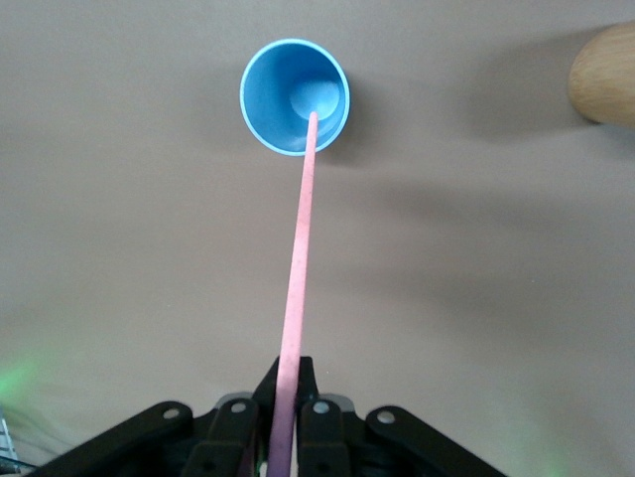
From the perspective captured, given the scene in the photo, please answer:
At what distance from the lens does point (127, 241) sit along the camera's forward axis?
459 millimetres

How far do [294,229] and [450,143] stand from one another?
0.600ft

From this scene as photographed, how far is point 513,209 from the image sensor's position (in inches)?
15.16

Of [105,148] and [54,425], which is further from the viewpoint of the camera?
[54,425]

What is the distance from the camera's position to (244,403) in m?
0.12

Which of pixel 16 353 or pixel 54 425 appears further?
pixel 54 425

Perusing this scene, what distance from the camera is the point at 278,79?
0.32m

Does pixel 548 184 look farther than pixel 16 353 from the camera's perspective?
No

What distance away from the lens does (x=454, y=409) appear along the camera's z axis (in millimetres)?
499

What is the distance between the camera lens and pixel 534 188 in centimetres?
37.4

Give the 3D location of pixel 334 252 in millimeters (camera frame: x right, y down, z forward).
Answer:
(17, 14, 430)

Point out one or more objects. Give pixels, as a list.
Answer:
- chopstick (299, 269)

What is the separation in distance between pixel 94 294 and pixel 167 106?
0.27 meters

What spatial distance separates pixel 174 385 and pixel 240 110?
39.6 cm

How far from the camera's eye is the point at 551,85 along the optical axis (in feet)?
1.10

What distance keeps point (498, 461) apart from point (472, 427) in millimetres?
74

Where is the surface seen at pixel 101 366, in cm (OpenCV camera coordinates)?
(-31.5, 18.2, 55.0)

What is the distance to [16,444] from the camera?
65.0 cm
